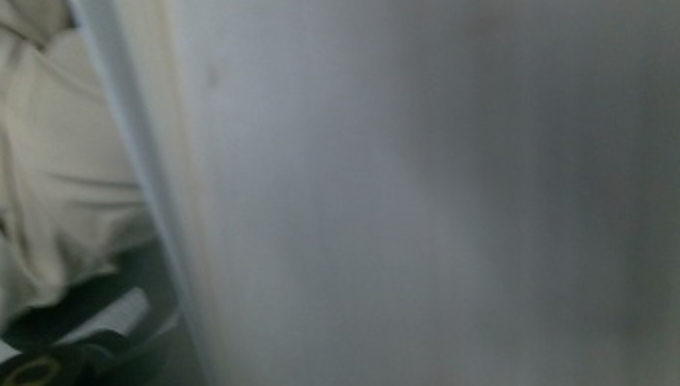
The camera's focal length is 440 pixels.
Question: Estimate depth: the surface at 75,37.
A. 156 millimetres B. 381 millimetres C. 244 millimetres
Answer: B. 381 millimetres

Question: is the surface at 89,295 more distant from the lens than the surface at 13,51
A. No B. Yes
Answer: B. Yes

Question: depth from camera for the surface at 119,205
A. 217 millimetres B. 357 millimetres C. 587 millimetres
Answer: B. 357 millimetres

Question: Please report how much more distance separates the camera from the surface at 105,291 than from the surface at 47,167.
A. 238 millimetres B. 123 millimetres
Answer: B. 123 millimetres

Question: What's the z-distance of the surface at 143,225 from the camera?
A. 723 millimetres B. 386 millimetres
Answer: B. 386 millimetres

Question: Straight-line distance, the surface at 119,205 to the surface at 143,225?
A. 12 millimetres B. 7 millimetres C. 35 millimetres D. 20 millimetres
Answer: C. 35 millimetres

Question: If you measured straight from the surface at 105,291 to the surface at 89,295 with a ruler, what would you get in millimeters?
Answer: 15 millimetres

